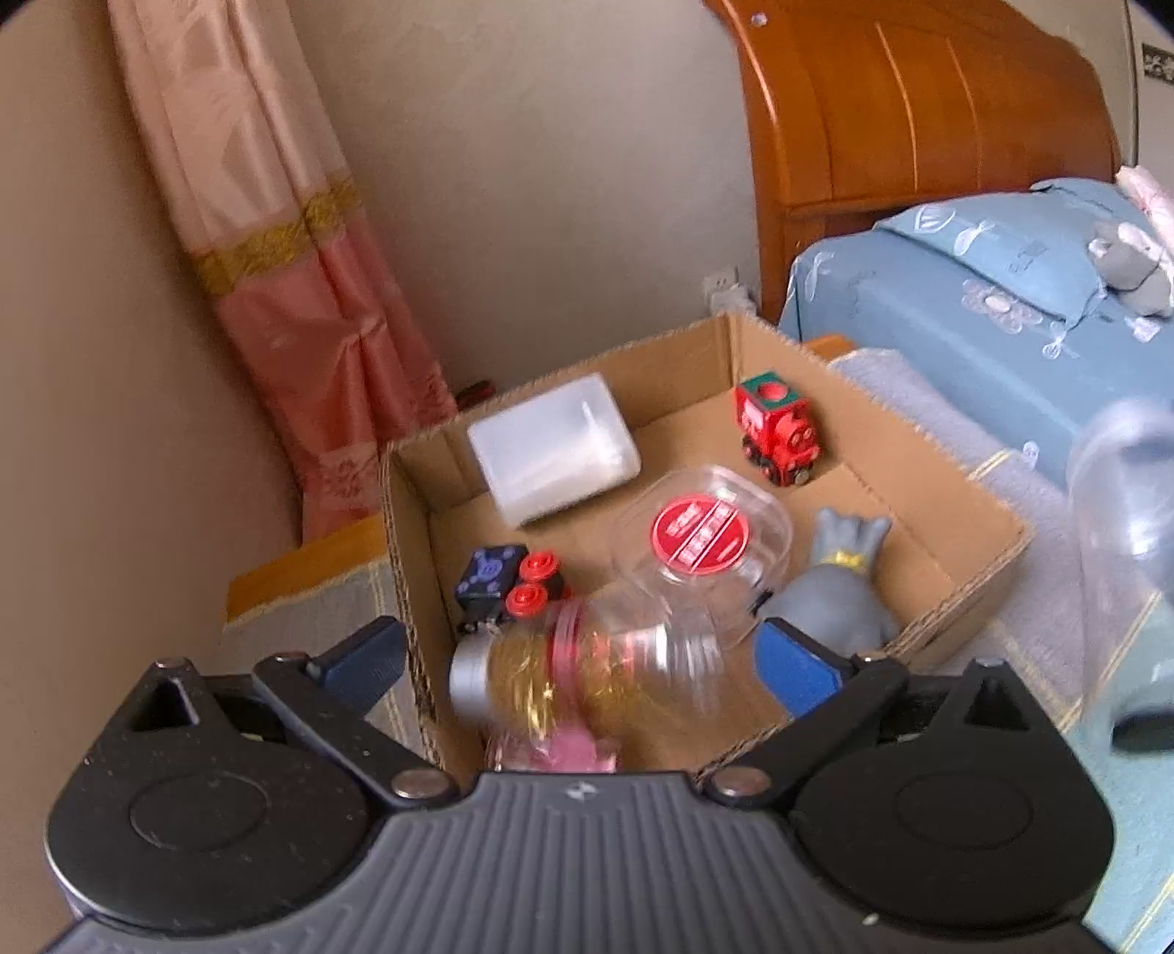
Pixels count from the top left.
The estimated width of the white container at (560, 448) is 83 mm.
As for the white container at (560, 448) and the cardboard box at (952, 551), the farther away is the white container.
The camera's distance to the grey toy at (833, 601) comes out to 200 mm.
